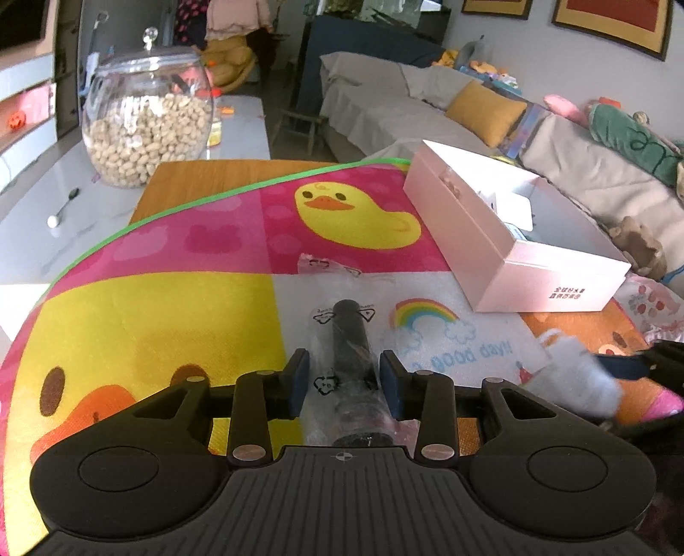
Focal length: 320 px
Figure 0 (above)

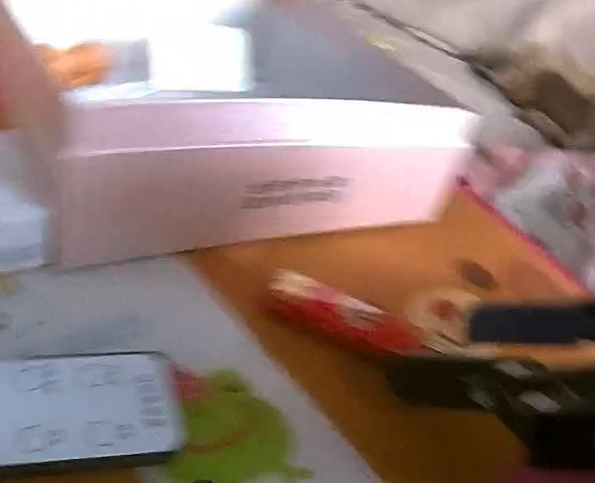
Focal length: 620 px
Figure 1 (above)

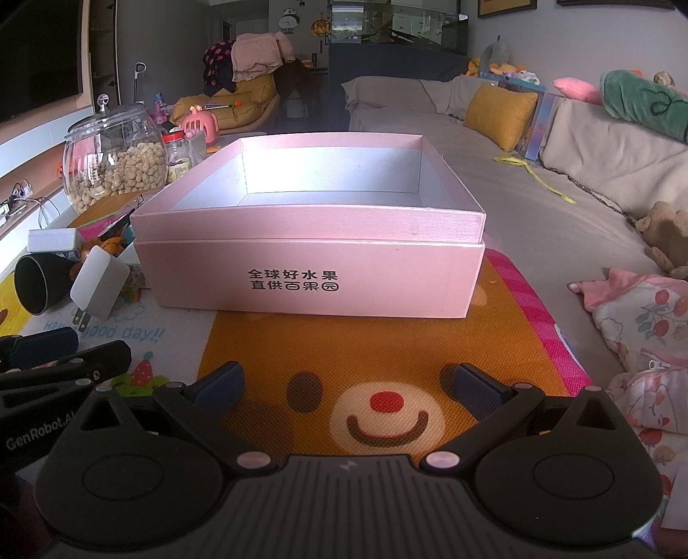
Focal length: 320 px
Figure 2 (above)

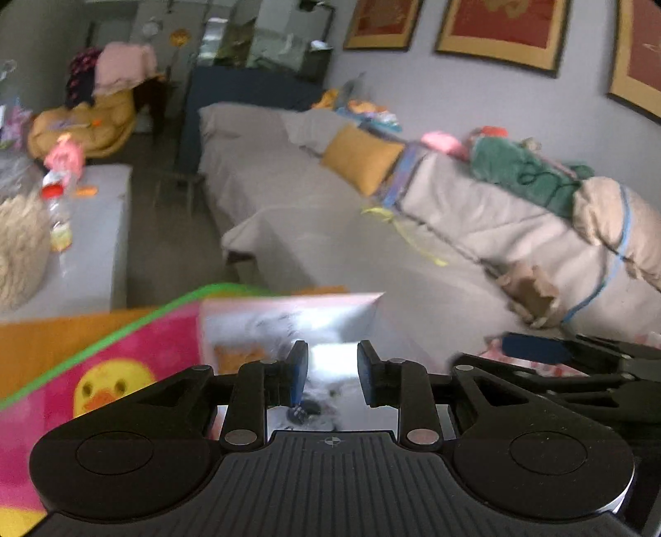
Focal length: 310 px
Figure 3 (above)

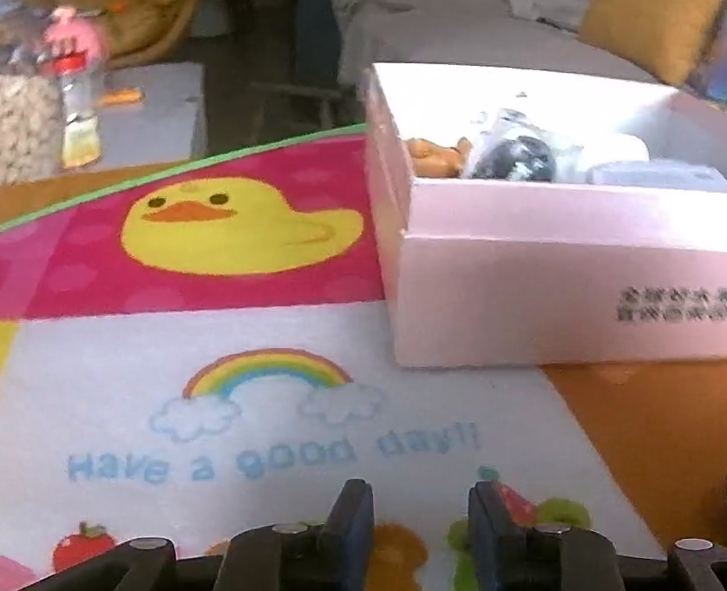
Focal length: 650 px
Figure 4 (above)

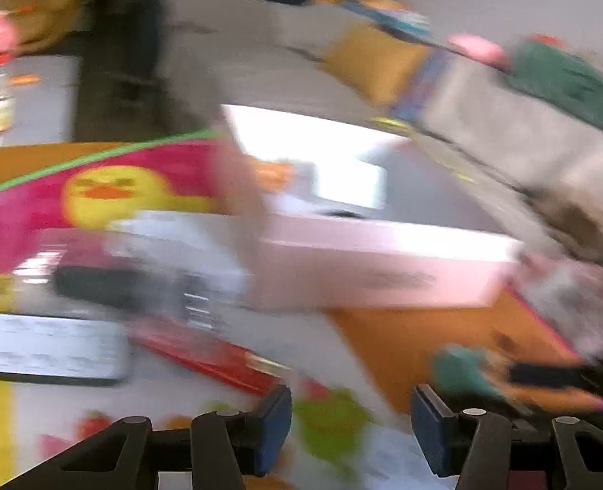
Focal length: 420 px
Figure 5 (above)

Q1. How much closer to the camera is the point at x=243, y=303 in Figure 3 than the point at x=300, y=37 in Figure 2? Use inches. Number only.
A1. 149.4

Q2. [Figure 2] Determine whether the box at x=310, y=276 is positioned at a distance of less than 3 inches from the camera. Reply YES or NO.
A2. NO

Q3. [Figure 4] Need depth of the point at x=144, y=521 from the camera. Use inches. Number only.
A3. 6.5

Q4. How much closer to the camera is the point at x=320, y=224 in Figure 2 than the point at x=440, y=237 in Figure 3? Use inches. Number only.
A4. 34.3

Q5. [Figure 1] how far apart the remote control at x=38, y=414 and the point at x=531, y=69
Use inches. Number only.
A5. 33.7

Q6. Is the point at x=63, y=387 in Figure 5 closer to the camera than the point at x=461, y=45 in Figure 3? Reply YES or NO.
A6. YES

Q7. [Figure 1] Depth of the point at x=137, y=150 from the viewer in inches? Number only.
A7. 8.3

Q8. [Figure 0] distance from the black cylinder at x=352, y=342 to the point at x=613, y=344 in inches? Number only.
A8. 11.7

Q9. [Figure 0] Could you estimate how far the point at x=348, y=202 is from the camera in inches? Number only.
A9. 12.7

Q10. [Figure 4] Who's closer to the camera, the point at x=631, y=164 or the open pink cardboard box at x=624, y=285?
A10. open pink cardboard box at x=624, y=285

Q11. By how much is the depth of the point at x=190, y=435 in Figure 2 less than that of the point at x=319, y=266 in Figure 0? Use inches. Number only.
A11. 6.8

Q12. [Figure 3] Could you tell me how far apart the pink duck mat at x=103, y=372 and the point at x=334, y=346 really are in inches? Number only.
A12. 9.2

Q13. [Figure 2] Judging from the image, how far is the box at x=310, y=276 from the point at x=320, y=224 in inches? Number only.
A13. 1.2

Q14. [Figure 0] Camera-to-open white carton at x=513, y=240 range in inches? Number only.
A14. 7.7

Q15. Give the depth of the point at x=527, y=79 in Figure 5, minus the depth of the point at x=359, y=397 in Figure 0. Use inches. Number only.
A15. 31.8

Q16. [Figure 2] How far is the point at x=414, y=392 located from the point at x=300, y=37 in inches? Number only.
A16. 230.8

